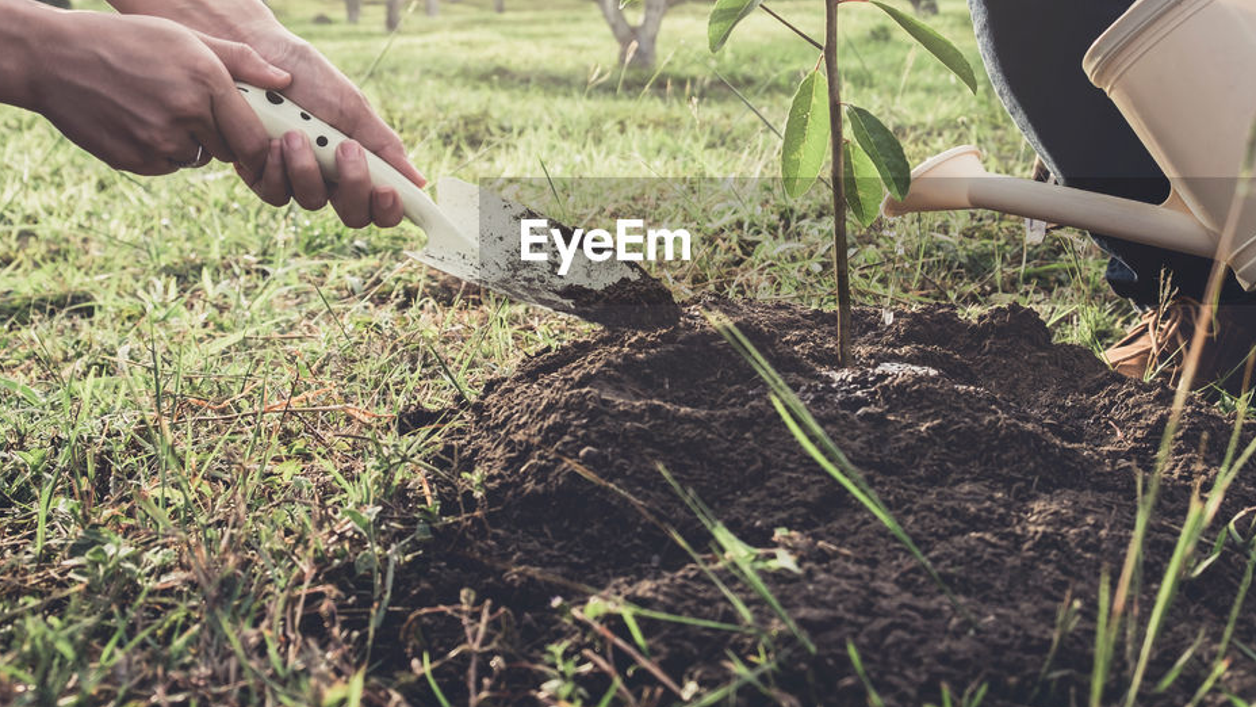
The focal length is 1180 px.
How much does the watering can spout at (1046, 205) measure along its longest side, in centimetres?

I make the watering can spout at (1046, 205) about 17.0 centimetres.

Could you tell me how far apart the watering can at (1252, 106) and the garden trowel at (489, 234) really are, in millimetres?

They're about 447 millimetres apart.

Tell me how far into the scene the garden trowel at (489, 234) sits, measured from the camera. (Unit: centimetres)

The depth is 74.4 centimetres.

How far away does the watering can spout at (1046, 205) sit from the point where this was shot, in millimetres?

About 649 millimetres.

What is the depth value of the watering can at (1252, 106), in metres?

That's 0.592 metres.

